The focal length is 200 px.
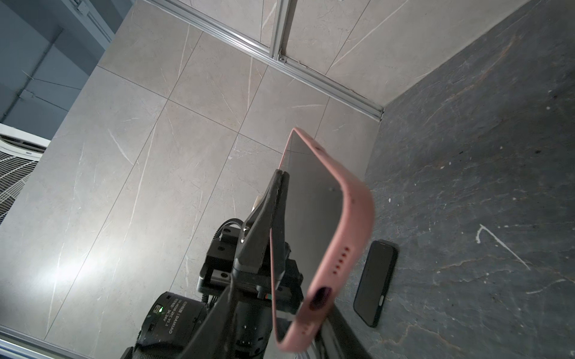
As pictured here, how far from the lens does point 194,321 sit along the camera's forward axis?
0.194 meters

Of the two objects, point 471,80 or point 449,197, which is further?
point 471,80

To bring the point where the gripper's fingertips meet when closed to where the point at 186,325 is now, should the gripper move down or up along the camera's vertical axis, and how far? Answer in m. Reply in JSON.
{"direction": "down", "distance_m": 0.077}

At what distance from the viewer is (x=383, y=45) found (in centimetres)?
53.5

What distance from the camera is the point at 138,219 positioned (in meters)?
0.612

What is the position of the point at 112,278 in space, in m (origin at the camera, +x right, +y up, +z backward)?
(-0.473, -0.269, -0.585)

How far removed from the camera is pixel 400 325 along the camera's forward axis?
33.0 cm

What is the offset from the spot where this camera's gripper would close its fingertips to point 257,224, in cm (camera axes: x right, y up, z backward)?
(-1.3, 1.7, -6.6)

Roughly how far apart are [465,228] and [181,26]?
3.033 feet

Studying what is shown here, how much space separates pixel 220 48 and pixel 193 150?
0.357 m

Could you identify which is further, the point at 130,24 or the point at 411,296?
the point at 130,24

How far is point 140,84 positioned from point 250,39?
0.394 m

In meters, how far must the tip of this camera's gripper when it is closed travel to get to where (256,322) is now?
0.094

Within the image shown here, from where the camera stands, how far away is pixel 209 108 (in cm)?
68.1

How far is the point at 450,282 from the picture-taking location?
0.934 ft

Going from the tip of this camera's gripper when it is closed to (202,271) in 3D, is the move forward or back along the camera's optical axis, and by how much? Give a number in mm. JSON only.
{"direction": "forward", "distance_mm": 72}

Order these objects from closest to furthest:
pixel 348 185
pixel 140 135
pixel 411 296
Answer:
pixel 348 185 < pixel 411 296 < pixel 140 135

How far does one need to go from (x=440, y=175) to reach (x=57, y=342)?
1011 mm

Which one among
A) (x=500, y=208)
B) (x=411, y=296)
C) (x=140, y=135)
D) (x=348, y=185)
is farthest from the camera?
(x=140, y=135)

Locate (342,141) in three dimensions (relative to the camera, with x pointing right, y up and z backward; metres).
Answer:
(0.245, 0.131, -0.730)

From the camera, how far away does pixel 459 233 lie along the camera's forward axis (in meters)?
0.298

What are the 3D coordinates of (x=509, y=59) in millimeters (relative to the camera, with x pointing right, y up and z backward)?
(383, 185, -330)

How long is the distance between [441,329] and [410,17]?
568mm

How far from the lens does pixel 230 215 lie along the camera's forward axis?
0.649 m

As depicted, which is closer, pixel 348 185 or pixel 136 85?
pixel 348 185

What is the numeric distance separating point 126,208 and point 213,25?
24.96 inches

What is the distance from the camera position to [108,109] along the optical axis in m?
0.639
